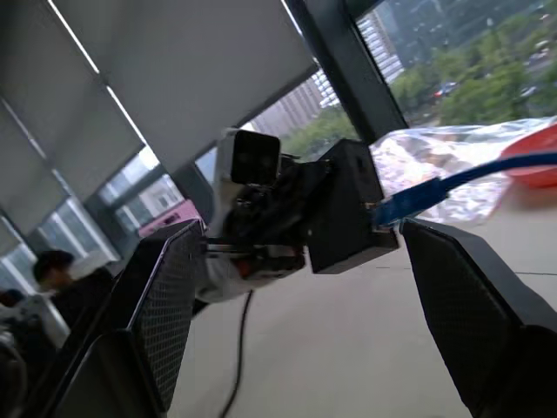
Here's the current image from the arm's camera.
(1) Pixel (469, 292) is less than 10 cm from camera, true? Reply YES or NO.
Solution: YES
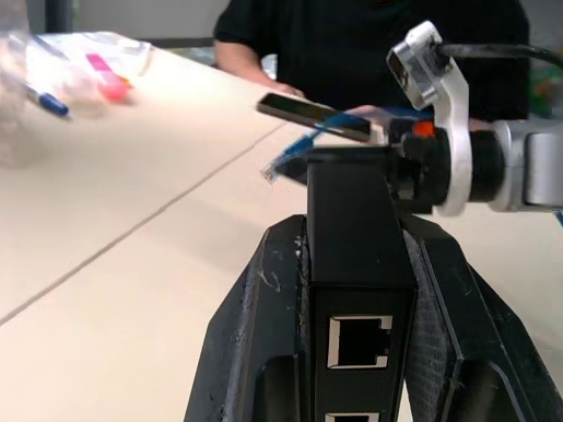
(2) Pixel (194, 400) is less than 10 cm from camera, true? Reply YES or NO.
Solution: YES
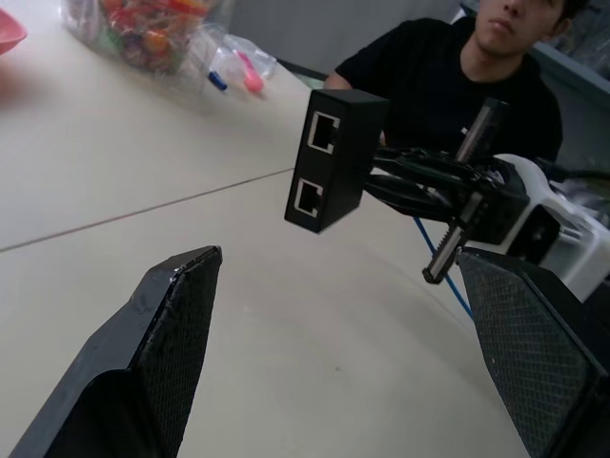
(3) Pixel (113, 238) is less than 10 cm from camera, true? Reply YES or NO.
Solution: NO
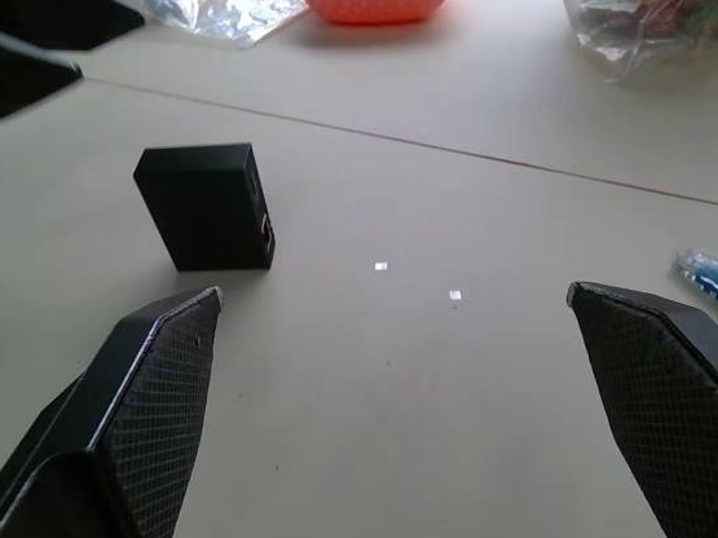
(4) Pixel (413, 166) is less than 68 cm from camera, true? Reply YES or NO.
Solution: YES
